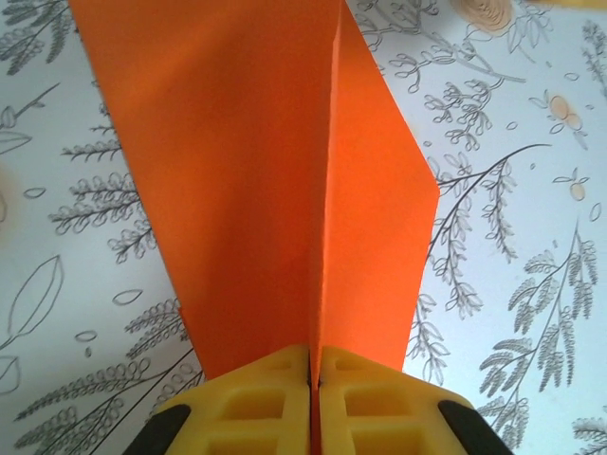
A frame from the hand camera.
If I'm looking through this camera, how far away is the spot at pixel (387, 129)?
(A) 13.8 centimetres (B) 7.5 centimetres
A
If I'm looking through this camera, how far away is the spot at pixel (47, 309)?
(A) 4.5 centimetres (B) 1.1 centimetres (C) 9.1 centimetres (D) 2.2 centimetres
C
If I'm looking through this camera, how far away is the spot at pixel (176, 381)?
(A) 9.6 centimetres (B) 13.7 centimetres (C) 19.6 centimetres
A
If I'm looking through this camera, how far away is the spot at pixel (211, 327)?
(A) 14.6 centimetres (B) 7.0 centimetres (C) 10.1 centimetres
C
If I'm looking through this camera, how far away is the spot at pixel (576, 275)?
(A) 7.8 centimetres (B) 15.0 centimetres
B
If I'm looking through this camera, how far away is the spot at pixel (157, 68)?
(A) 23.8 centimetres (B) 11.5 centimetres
B
